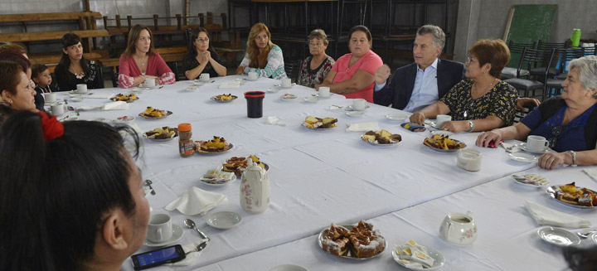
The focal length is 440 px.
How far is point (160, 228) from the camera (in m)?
1.292
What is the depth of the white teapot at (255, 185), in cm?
147.3
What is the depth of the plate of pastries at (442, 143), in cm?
208.8
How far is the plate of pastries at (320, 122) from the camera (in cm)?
251.4
